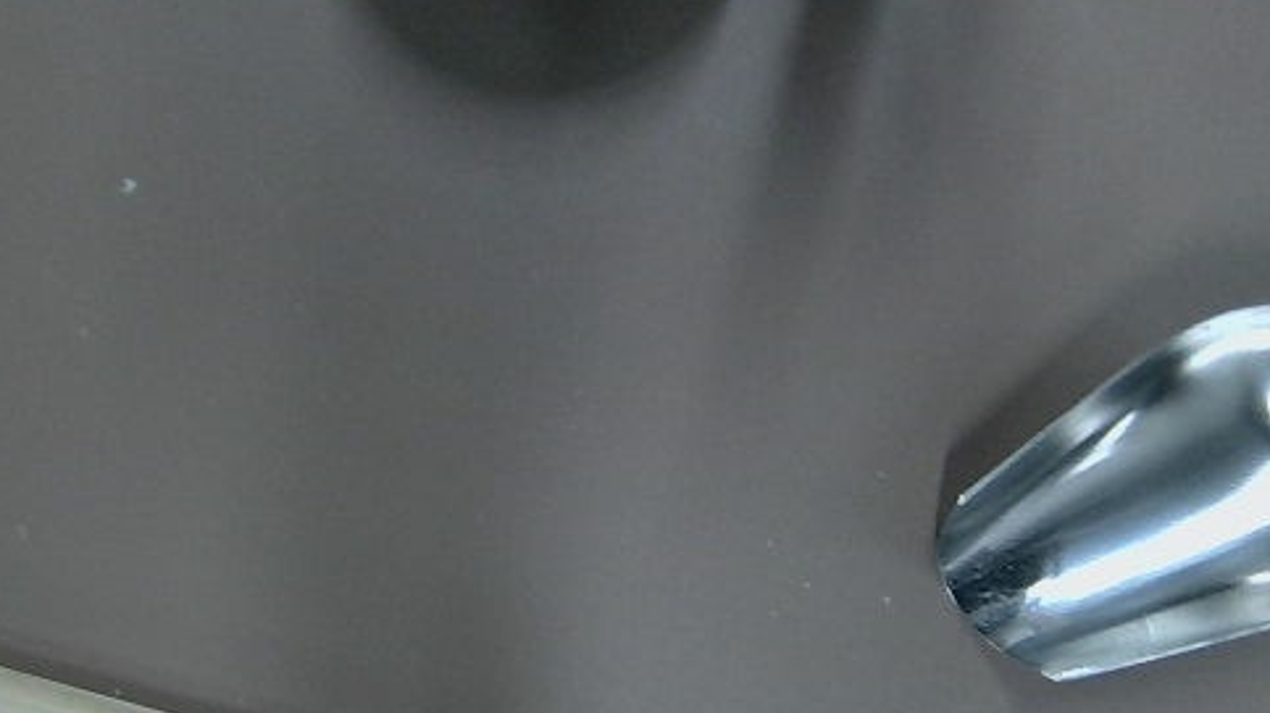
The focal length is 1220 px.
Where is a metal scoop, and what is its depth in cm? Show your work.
Location: (1208, 498)
Endpoints: (1142, 359), (1222, 640)
Apparent size = sqrt((1222 - 1142)**2 + (640 - 359)**2) = 292 px
Actual size ~ 9.2 cm
Distance from the camera = focal length * actual size / apparent size = 1220 * 9.2 / 292 = 38.4 cm
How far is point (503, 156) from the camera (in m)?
0.41
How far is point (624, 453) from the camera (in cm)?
41.1
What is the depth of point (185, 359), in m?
0.42
